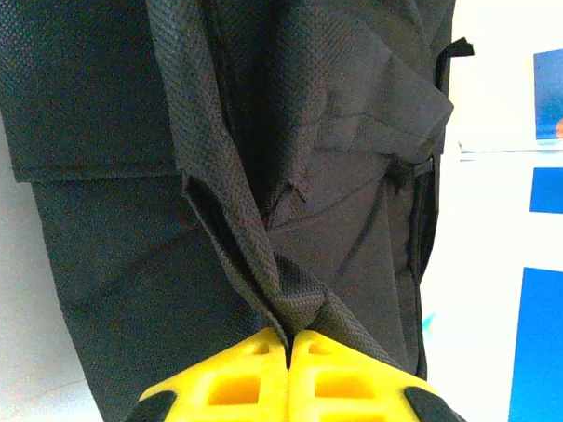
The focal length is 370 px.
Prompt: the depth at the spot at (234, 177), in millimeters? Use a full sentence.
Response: The distance from the camera to the spot at (234, 177) is 77 mm.

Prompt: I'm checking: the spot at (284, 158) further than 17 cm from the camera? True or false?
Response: false

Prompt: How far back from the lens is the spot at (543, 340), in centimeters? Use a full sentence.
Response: From the viewpoint of this photo, the spot at (543, 340) is 63.1 cm away.

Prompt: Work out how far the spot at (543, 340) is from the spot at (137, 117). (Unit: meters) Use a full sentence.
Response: Going straight from the spot at (543, 340) to the spot at (137, 117) covers 0.773 m.

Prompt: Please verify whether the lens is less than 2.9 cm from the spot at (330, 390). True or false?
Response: false

